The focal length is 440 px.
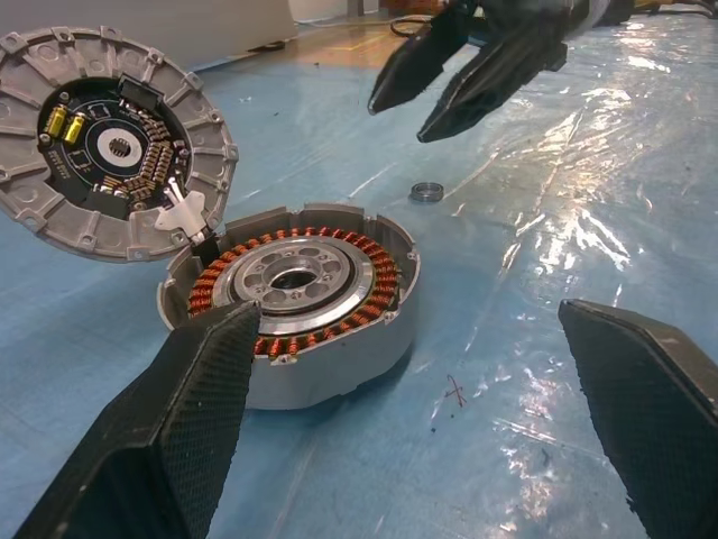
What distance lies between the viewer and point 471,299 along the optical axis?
18.9 cm

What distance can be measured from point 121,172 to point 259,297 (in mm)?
75

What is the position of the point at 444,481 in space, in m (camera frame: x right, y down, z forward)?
(0.024, 0.059, 0.125)

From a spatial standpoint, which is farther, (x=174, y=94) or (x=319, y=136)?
(x=319, y=136)

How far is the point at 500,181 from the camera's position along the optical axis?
0.28 metres

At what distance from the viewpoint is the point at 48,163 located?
151 mm

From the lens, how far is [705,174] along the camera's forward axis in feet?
0.90

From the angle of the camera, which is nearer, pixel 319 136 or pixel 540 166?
pixel 540 166

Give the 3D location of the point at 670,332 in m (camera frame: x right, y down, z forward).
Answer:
(0.052, 0.010, 0.073)

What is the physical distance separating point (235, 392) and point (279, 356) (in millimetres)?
38

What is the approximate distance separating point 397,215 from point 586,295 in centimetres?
11.0

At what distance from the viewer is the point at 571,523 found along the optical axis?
11.3 cm

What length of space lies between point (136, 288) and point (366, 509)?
155 millimetres

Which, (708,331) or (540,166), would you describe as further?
(540,166)

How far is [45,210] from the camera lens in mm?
144

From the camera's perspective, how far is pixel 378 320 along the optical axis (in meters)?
0.13

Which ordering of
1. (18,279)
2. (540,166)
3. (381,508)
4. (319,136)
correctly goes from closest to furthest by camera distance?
(381,508) → (18,279) → (540,166) → (319,136)

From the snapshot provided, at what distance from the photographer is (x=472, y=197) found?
266 millimetres

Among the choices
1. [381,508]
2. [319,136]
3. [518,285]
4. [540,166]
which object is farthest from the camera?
[319,136]

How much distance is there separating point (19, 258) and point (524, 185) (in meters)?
0.30

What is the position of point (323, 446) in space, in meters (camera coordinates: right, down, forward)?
(-0.011, 0.054, 0.136)

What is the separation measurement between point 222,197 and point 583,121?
31.8 centimetres

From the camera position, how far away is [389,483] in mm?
125
